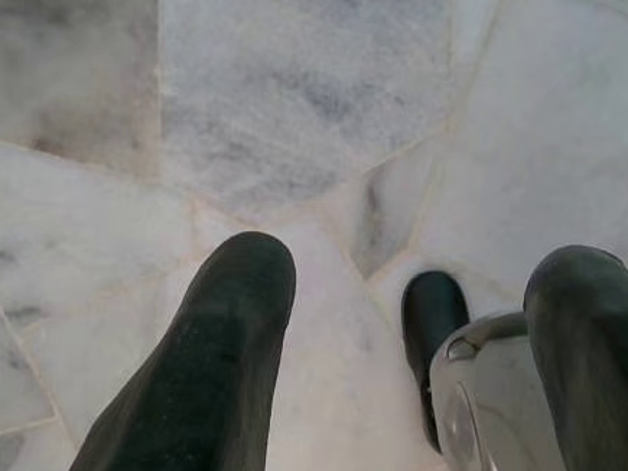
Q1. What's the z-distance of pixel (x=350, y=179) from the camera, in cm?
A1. 62.4

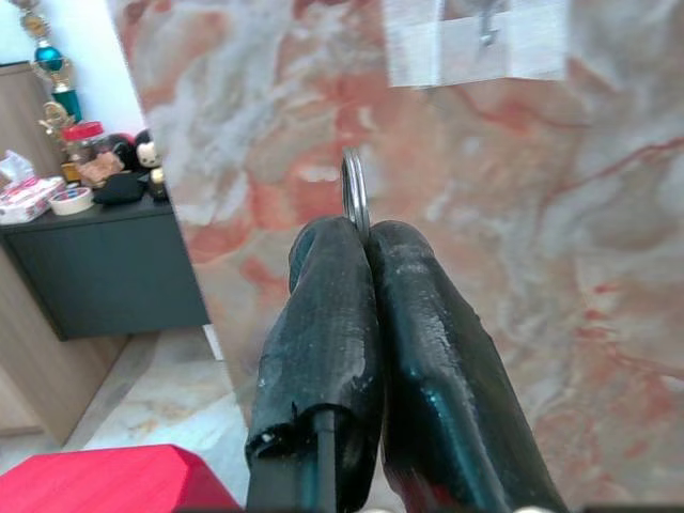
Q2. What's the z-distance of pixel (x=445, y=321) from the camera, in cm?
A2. 6.1

